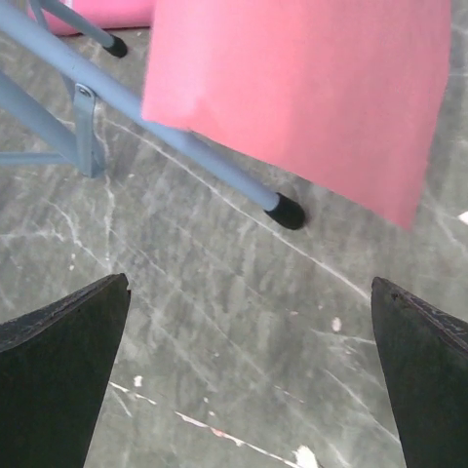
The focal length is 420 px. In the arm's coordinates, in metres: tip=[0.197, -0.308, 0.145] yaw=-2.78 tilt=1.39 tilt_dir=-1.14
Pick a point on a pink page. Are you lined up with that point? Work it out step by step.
Pink page: at (304, 80)
Where the gripper would land if it went straight down: (323, 360)
Error right in the image ≈ 0.026 m (as if seen from straight overhead; perspective puts the point's pixel left of the landing spot)
Error up in the image ≈ 0.081 m
Image right, in the arm's axes = (cos(yaw), sin(yaw)) = (cos(-2.78), sin(-2.78)) = (-0.935, -0.354)
Image up, in the arm's axes = (-sin(yaw), cos(yaw)) = (0.354, -0.935)
Move = error right × image right + error up × image up = 0.026 × (-0.935, -0.354) + 0.081 × (0.354, -0.935) = (0.004, -0.085) m
Target = tip + move = (0.197, -0.308) + (0.004, -0.085) = (0.201, -0.393) m
Length of the move = √(0.004² + (-0.085)²) = 0.085 m
Lined up (within 0.02 m)? 0.085 ≥ 0.02, so no
